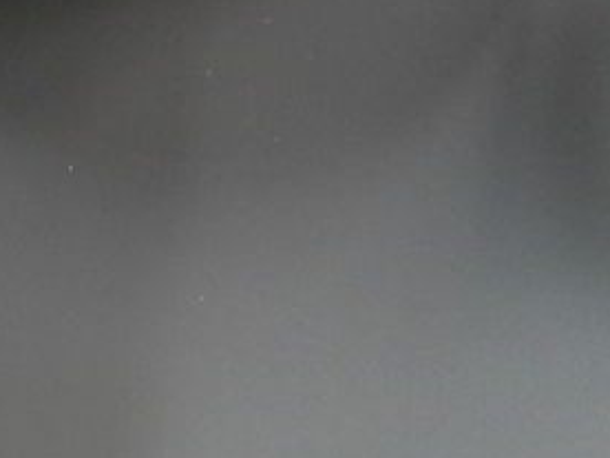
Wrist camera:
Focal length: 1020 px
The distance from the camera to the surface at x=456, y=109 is 328 mm.
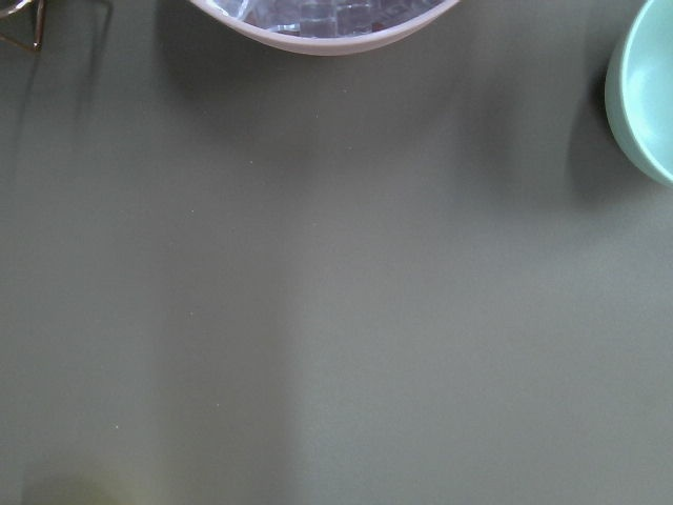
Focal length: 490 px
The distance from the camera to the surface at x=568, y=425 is 330 mm.
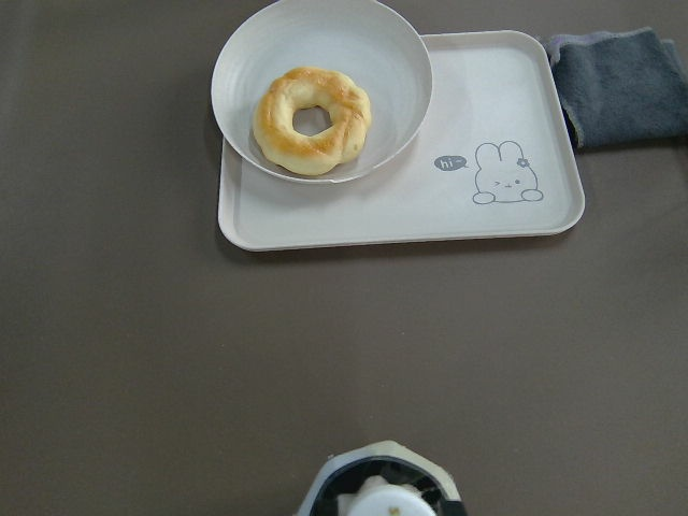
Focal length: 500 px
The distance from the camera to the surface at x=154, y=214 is 434 mm.
